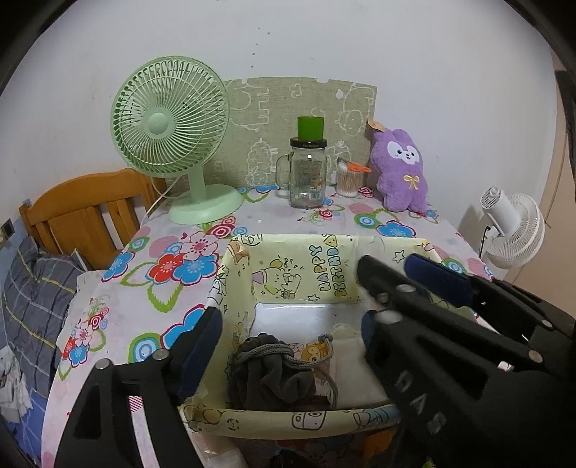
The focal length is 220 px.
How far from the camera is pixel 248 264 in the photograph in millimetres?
204

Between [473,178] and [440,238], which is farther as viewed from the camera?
[473,178]

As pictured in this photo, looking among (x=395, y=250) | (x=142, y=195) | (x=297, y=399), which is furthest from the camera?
(x=142, y=195)

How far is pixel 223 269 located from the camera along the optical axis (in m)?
0.16

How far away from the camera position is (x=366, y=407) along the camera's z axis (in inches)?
5.25

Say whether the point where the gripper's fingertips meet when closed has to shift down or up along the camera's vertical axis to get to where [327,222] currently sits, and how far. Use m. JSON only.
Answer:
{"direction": "up", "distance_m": 0.088}

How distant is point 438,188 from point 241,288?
2.242 feet

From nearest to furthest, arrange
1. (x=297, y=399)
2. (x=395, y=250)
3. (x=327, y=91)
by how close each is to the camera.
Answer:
(x=297, y=399) < (x=395, y=250) < (x=327, y=91)

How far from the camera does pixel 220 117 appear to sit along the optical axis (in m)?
0.29

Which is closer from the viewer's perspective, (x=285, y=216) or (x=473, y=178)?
(x=285, y=216)

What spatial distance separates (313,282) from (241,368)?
4.43 inches

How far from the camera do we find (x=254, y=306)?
9.36 inches

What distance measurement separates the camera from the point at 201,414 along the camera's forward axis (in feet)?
0.26

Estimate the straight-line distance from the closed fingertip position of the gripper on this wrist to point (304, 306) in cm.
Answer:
11.0

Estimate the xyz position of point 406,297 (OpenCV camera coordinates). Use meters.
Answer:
(0.043, 0.017, 0.072)

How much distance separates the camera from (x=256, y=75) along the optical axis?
0.38m

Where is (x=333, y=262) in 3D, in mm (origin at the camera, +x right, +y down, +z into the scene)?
(40, 11, 205)

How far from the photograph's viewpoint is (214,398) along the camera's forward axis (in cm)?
10.2

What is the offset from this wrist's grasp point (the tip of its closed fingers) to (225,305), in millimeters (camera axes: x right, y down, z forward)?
(-47, 4, 21)

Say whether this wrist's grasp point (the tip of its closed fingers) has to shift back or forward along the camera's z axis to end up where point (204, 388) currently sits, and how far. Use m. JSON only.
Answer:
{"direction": "back", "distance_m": 0.035}

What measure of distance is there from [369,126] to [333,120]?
91 millimetres

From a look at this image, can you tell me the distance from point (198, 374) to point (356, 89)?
58.9 centimetres

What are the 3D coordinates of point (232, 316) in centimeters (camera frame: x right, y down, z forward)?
(-4.5, 5.0, 16.0)

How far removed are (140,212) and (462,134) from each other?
1032mm

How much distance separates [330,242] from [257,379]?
128 millimetres

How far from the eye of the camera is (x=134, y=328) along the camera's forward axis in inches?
8.43

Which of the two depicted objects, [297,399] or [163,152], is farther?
[163,152]
